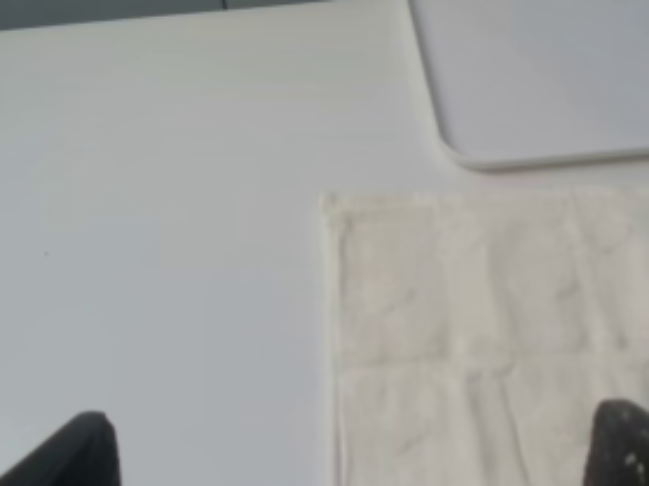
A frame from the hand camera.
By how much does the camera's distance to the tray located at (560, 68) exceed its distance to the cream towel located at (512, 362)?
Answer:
163 millimeters
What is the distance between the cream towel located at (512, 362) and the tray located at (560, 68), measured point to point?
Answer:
274 millimeters
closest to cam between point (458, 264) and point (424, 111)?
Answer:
point (458, 264)
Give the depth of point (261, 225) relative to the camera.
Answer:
503 millimeters
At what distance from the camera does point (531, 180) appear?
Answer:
522 millimeters
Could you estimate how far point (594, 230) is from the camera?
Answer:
489 millimeters
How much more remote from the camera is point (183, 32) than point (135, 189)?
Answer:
113 millimeters
